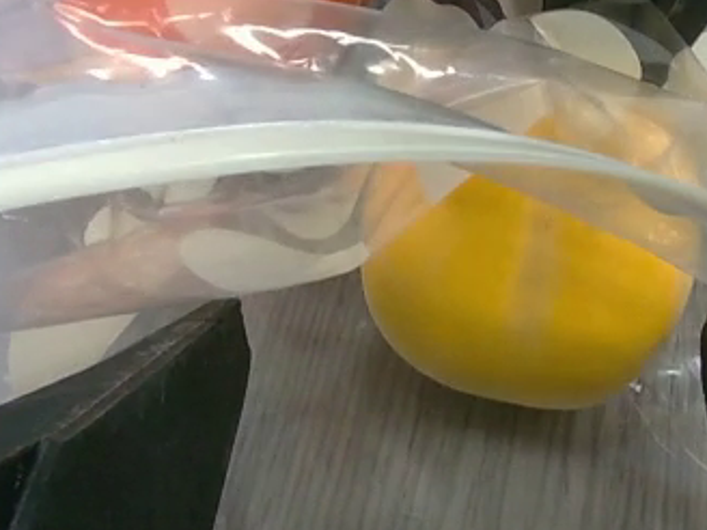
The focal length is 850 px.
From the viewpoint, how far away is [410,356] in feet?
0.49

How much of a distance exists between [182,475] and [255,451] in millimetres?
50

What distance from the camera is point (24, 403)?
0.10m

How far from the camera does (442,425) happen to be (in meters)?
0.17

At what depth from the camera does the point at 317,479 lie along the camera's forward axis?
6.63 inches

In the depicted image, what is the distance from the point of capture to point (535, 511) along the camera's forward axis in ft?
0.53

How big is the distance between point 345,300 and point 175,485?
73mm

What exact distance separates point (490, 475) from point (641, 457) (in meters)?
0.03

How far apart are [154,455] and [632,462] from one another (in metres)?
0.10

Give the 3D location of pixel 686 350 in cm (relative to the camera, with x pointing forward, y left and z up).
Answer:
(17.3, -7.1, -1.8)

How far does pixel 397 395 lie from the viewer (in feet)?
0.57

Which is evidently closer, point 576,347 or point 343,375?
point 576,347

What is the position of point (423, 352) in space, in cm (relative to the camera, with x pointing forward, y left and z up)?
(14.3, -1.2, -1.5)

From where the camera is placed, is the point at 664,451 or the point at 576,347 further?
the point at 664,451

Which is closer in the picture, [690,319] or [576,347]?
[576,347]

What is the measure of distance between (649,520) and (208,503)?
82 mm

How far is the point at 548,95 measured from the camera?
0.12 meters

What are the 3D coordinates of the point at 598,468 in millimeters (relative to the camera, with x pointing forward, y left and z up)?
(163, -48, -40)

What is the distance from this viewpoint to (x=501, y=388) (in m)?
0.14

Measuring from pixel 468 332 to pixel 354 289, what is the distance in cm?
5.6

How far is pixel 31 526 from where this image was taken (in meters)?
0.09
